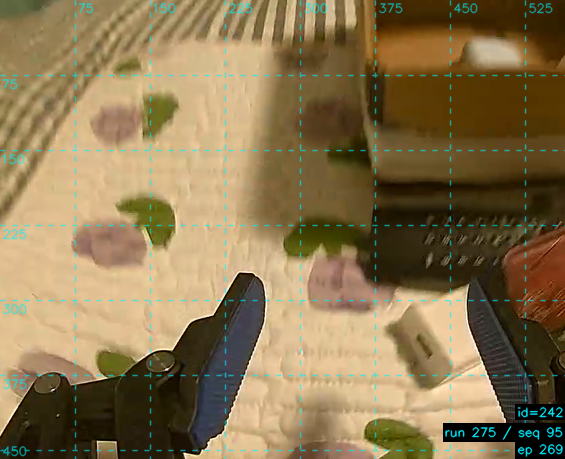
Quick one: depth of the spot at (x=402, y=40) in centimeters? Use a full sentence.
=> The distance between the camera and the spot at (x=402, y=40) comes out to 31 centimeters.
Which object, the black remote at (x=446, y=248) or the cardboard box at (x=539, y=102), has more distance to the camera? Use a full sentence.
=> Of the black remote at (x=446, y=248) and the cardboard box at (x=539, y=102), the one farther from the camera is the black remote.
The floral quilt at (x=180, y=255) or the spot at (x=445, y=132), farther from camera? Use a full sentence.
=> From the camera's viewpoint, the farther of the floral quilt at (x=180, y=255) and the spot at (x=445, y=132) is the floral quilt at (x=180, y=255).
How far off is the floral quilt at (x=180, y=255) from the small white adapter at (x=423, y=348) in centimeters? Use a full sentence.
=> distance from the small white adapter at (x=423, y=348) to the floral quilt at (x=180, y=255) is roughly 14 centimeters
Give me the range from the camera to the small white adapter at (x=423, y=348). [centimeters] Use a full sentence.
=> Looking through the camera, the small white adapter at (x=423, y=348) is about 18 centimeters away.
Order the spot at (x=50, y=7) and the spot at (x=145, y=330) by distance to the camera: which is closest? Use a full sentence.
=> Of the spot at (x=50, y=7) and the spot at (x=145, y=330), the shallower in depth is the spot at (x=145, y=330).
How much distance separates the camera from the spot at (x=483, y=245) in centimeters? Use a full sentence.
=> The distance from the camera to the spot at (x=483, y=245) is 21 centimeters.
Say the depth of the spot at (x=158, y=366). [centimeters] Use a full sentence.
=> From where the picture was taken, the spot at (x=158, y=366) is about 8 centimeters away.
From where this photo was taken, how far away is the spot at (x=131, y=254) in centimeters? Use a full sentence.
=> The spot at (x=131, y=254) has a depth from the camera of 23 centimeters.
